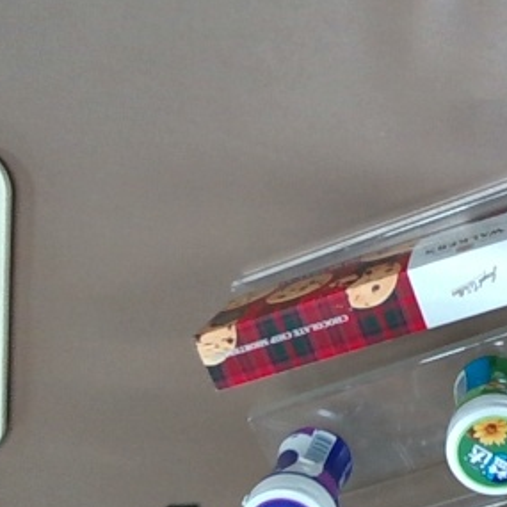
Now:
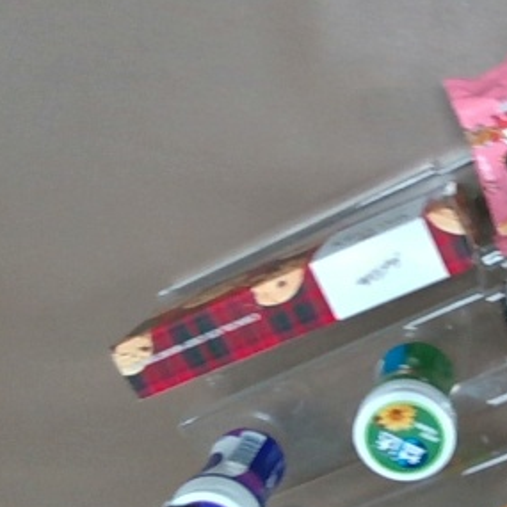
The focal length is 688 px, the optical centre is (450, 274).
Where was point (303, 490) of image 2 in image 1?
[367, 492]
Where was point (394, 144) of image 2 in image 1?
[481, 157]
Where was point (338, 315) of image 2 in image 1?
[428, 324]
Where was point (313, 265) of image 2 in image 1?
[410, 273]
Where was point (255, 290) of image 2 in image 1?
[348, 292]
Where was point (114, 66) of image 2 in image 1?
[210, 54]
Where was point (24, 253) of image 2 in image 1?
[96, 231]
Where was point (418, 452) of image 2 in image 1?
out of view
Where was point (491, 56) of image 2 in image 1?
out of view
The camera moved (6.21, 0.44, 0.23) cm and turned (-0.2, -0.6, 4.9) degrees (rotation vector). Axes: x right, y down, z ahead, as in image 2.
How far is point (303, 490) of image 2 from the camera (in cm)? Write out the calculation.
Same point in image 1: (367, 492)
Lens distortion: small
With the camera's turn undone = (367, 492) rotated by (0.2, 0.6, -4.9) degrees = (393, 495)
Shift in x = 393 − 303 = 90 px
Pixels from centre = 393 − 450 = -57 px
Depth = (focal length × move right − pixels from centre × move ahead) / shift = (688 × 6.21 − (-57) × 0.23) / 90 = (4272.48 − (-13.11)) / 90 = 4285.59 / 90 = 47.6 cm
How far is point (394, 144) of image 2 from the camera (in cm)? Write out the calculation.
Same point in image 1: (481, 157)
Lens distortion: small
With the camera's turn undone = (481, 157) rotated by (0.2, 0.6, -4.9) degrees = (478, 152)
Shift in x = 478 − 394 = 84 px
Pixels from centre = 478 − 450 = 28 px
Depth = (focal length × move right − pixels from centre × move ahead) / shift = (688 × 6.21 − 28 × 0.23) / 84 = (4272.48 − 6.44) / 84 = 4266.04 / 84 = 50.8 cm
